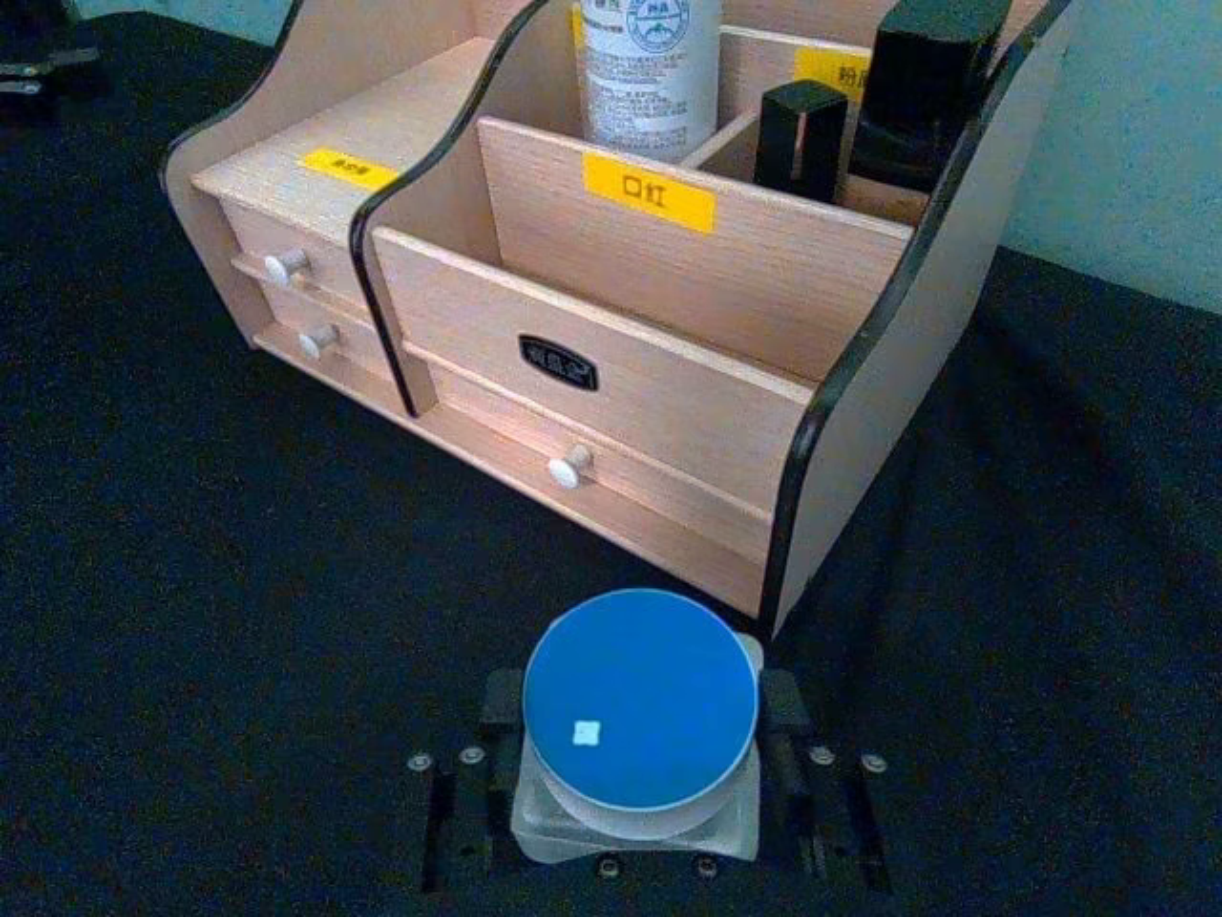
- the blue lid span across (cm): 4.5
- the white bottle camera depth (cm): 22.5
